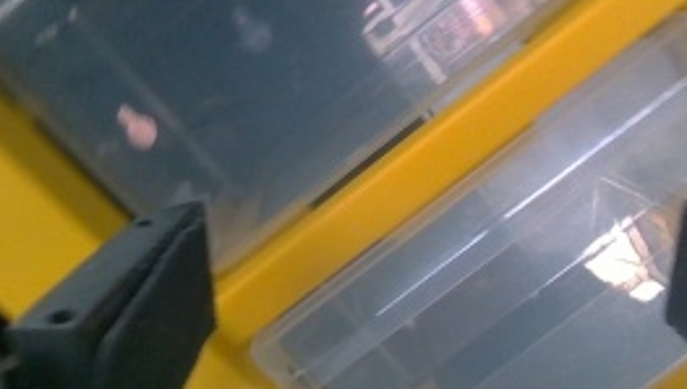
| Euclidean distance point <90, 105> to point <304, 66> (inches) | 1.7 |
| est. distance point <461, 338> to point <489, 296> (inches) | 0.5 |
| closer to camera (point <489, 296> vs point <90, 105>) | point <90, 105> |
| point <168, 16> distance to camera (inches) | 4.3 |
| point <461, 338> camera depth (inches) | 5.4 |
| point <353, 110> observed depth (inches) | 4.6 |
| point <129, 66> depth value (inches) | 4.4 |
